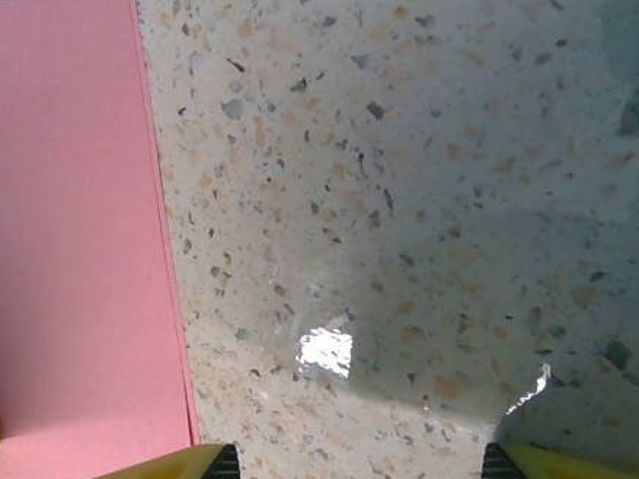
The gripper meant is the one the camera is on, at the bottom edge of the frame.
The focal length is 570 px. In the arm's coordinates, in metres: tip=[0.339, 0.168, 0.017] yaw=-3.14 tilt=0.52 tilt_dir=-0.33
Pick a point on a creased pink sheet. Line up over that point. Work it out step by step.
Creased pink sheet: at (32, 305)
Going straight down, the gripper lands at: (388, 439)
Gap right in the picture ≈ -0.090 m
Gap up in the picture ≈ 0.012 m
Picture right, in the arm's axes = (cos(yaw), sin(yaw)) = (cos(-3.14), sin(-3.14)) = (-1.000, -0.002)
Picture up, in the arm's axes = (-sin(yaw), cos(yaw)) = (0.002, -1.000)
Move = gap right * picture right + gap up * picture up = -0.090 * (-1.000, -0.002) + 0.012 * (0.002, -1.000) = (0.090, -0.012) m
Target = tip + move = (0.339, 0.168) + (0.090, -0.012) = (0.429, 0.156) m
Distance to move = sqrt(0.090^2 + (-0.012)^2) = 0.091 m
Lined up before the move (within 0.02 m)? 0.091 >= 0.02, so no
